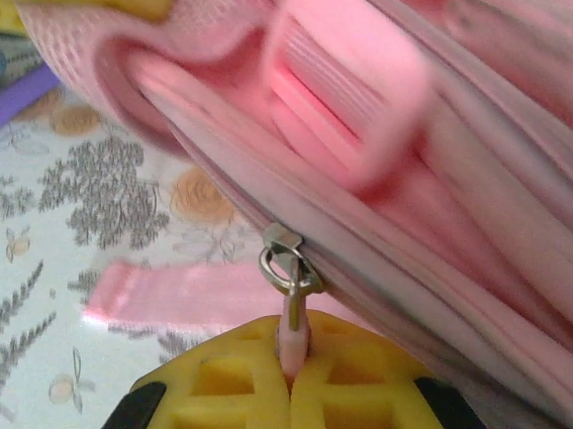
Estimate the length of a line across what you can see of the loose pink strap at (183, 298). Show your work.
Actual span ≈ 2.8 cm
Opposite edges: (183, 330), (184, 266)
Span in pixels = √((184 - 183)² + (330 - 266)²) = 64 px
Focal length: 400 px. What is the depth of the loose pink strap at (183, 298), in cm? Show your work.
Depth = focal length × actual span / span in pixels = 400 × 2.8 / 64 = 17.5 cm
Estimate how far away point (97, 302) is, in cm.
16.4
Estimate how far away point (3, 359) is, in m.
0.148
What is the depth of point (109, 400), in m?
0.140
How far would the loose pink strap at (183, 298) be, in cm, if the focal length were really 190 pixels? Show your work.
Depth = focal length × actual span / span in pixels = 190 × 2.8 / 64 = 8.3 cm
